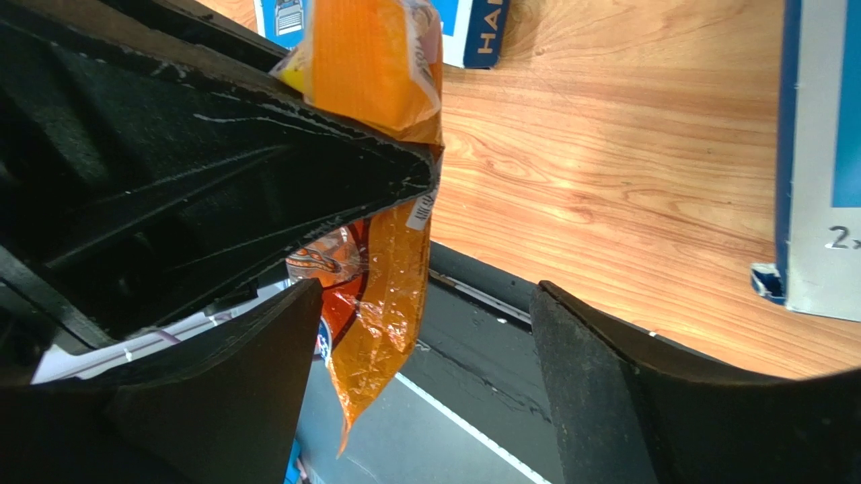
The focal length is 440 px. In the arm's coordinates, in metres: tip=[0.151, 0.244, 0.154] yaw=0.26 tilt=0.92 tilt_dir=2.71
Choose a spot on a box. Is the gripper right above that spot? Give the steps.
Box: at (811, 281)
Spot straight below the gripper: (423, 290)
Error right in the picture: about 0.092 m
Error up in the picture: about -0.004 m
Picture right, in the arm's axes = (cos(yaw), sin(yaw)) = (cos(0.26), sin(0.26)) = (0.966, 0.257)
Picture up, in the arm's axes = (-sin(yaw), cos(yaw)) = (-0.257, 0.966)
Move = error right * picture right + error up * picture up = 0.092 * (0.966, 0.257) + (-0.004) * (-0.257, 0.966) = (0.090, 0.020) m
New position = tip + move = (0.151, 0.244) + (0.090, 0.020) = (0.241, 0.264) m
Length of the move = sqrt(0.090^2 + 0.020^2) = 0.092 m
Lined up (within 0.02 m)? 0.092 >= 0.02, so no
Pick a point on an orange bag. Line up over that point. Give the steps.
Orange bag: at (363, 66)
Spot straight below the gripper: (423, 290)
Error right in the picture: about 0.029 m (as if seen from straight overhead; perspective puts the point's pixel left of the landing spot)
Error up in the picture: about 0.070 m
Picture right, in the arm's axes = (cos(yaw), sin(yaw)) = (cos(0.26), sin(0.26)) = (0.966, 0.257)
Picture up, in the arm's axes = (-sin(yaw), cos(yaw)) = (-0.257, 0.966)
Move = error right * picture right + error up * picture up = 0.029 * (0.966, 0.257) + 0.070 * (-0.257, 0.966) = (0.010, 0.075) m
New position = tip + move = (0.151, 0.244) + (0.010, 0.075) = (0.161, 0.319) m
Length of the move = sqrt(0.010^2 + 0.075^2) = 0.076 m
Already lined up (within 0.02 m)? 0.076 >= 0.02, so no
